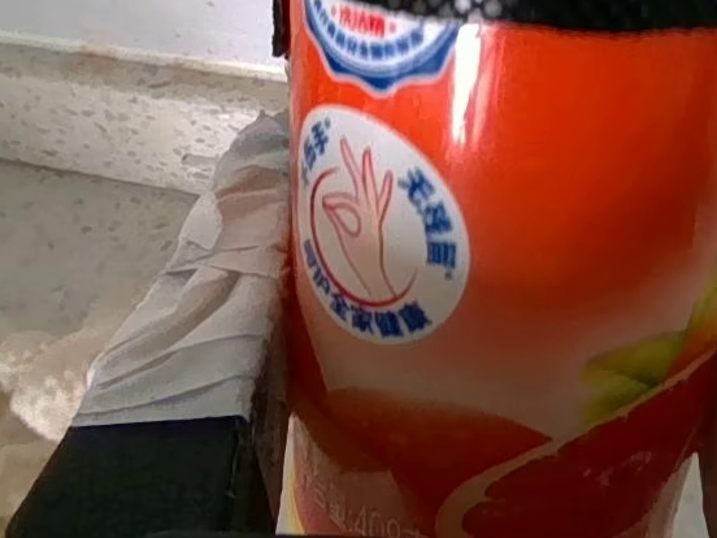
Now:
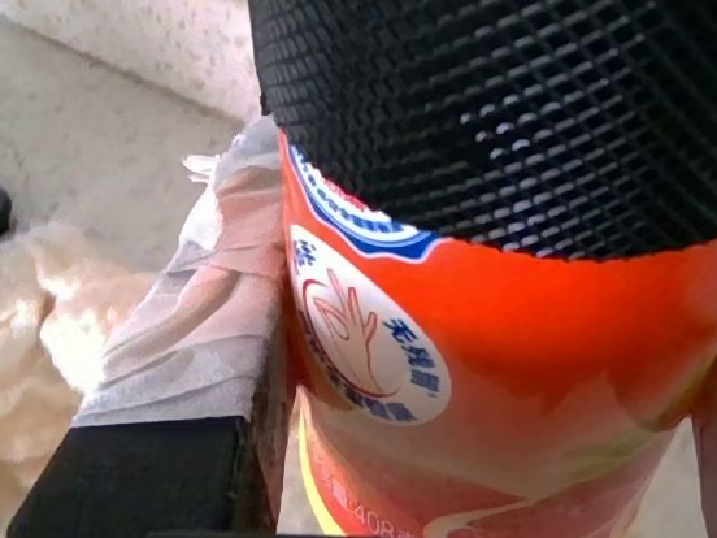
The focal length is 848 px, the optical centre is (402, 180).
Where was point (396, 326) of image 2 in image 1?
moved
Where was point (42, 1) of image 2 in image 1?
out of view
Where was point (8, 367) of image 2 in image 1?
out of view
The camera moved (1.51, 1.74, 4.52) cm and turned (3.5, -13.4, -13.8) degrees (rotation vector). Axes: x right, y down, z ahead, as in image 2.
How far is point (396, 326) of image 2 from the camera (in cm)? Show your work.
Match in image 1: it moved, so can't triangulate
Depth ≈ 8.5 cm
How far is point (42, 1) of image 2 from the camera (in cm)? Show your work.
Match in image 1: out of view, so can't triangulate
Depth ≈ 27.7 cm
